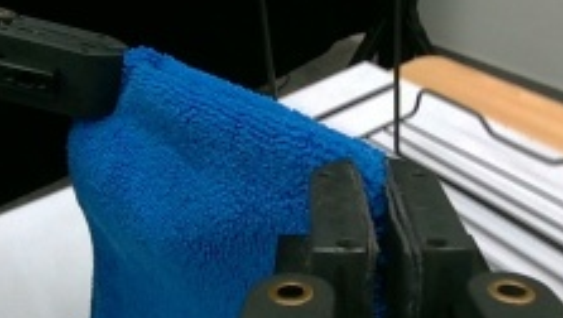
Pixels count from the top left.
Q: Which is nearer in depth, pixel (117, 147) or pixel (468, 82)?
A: Pixel (117, 147)
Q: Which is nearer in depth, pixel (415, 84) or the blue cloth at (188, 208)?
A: The blue cloth at (188, 208)
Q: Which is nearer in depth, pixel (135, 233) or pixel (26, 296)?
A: Pixel (135, 233)
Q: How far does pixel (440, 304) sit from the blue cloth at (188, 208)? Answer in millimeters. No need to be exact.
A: 105 mm
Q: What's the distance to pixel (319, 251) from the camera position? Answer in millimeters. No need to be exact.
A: 76 mm
